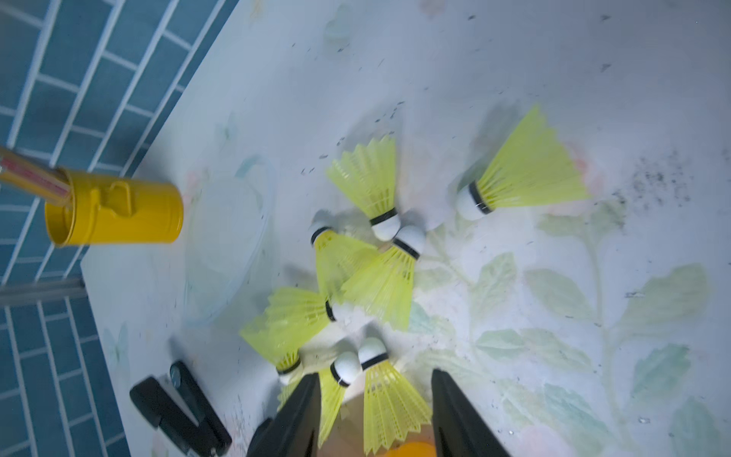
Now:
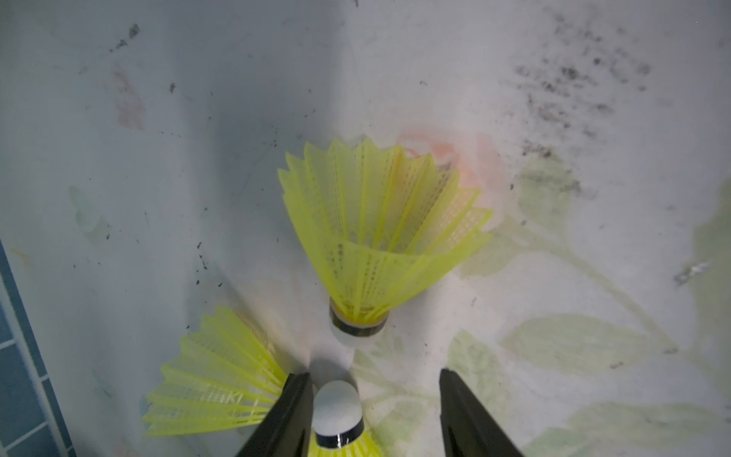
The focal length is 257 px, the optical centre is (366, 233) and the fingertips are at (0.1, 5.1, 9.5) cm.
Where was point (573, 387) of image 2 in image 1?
[540, 315]
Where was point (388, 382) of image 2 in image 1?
[444, 252]
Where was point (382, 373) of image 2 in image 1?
[445, 246]
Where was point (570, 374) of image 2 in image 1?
[544, 307]
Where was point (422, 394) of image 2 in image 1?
[457, 271]
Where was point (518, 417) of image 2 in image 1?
[499, 314]
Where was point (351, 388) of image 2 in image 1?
[423, 238]
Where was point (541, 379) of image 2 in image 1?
[528, 302]
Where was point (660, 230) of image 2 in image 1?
[638, 268]
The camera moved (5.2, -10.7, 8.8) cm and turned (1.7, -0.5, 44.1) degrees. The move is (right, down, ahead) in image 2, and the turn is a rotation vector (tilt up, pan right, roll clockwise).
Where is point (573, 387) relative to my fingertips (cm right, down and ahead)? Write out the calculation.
Same point in image 1: (540, 315)
Lens distortion: small
Corrected for the turn = (540, 315) rotated by (-1.7, 0.5, -44.1) degrees = (554, 176)
Shift in y = 176 − 387 = -211 px
Pixels from centre = 176 − 233 = -57 px
Depth = (focal length × move down − pixels from centre × move ahead) / shift = (257 × (-10.7) − (-57) × 8.8) / (-211) = (-2749.9 − (-501.6)) / (-211) = -2248.3 / (-211) = 10.7 cm
Right of the camera ≈ 8.7 cm
Down from the camera ≈ 6.0 cm
From the fingertips = (right, down, depth) − fingertips = (8.7, 6.0, 10.7) − (0.1, 5.1, 9.5) = (8.6, 0.9, 1.2) cm
If I closed now, would that point be between the fingertips? no
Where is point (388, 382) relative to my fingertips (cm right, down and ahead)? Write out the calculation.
Same point in image 1: (444, 252)
Lens distortion: small
Corrected for the turn = (444, 252) rotated by (-1.7, 0.5, -44.1) degrees = (440, 198)
Shift in y = 198 − 382 = -184 px
Pixels from centre = 198 − 233 = -35 px
Depth = (focal length × move down − pixels from centre × move ahead) / shift = (257 × (-10.7) − (-35) × 8.8) / (-184) = (-2749.9 − (-308)) / (-184) = -2441.9 / (-184) = 13.3 cm
Right of the camera ≈ 1.1 cm
Down from the camera ≈ 7.2 cm
From the fingertips = (right, down, depth) − fingertips = (1.1, 7.2, 13.3) − (0.1, 5.1, 9.5) = (1.0, 2.1, 3.8) cm
If I closed now, would that point be between the fingertips? no
